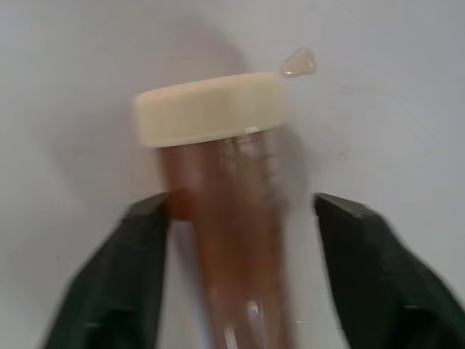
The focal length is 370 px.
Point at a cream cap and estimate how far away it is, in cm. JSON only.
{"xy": [210, 108], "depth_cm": 8.1}
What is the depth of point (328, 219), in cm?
9.4
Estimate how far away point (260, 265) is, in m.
0.10
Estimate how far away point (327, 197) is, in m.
0.10
